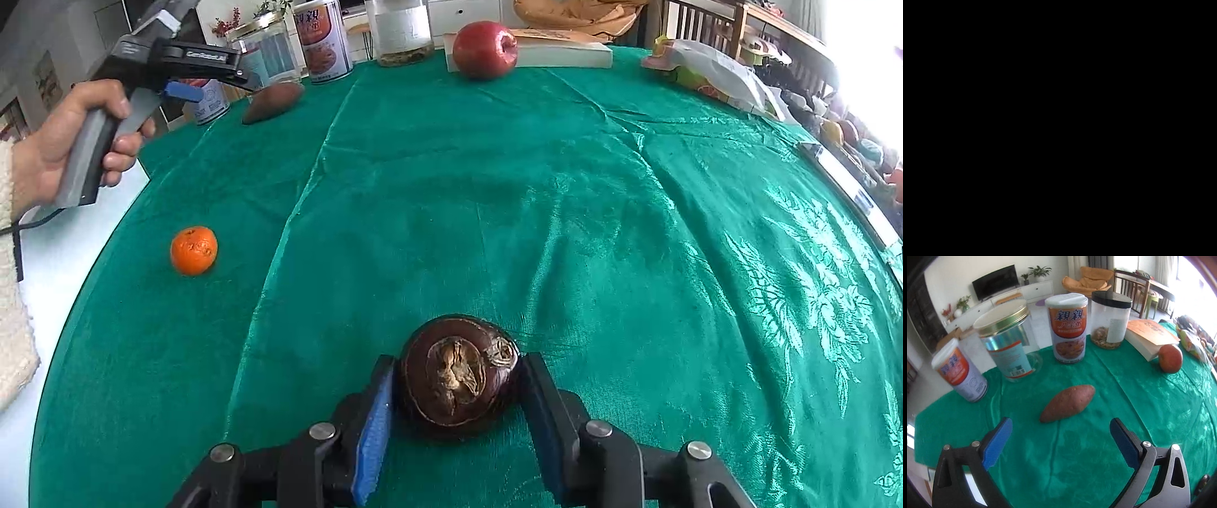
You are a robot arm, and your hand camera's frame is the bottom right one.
1. How far off is the black-lidded jar at pixel <1109, 320> from whoever took this picture? Reply in plain English.
The camera is separated from the black-lidded jar at pixel <1109, 320> by 7.6 inches.
2. Estimate the actual length of the sweet potato at pixel <1067, 403>. Reply in plain English.
In real life, the sweet potato at pixel <1067, 403> is about 3.3 inches long.
3. farther from camera: the book at pixel <1151, 337> or the gold-lidded jar at pixel <1007, 341>? Reply in plain English.
For the book at pixel <1151, 337> versus the gold-lidded jar at pixel <1007, 341>, the deeper object is the book.
4. Give me the depth of the sweet potato at pixel <1067, 403>. Reply in plain English.
The sweet potato at pixel <1067, 403> is at a depth of 5.9 inches.
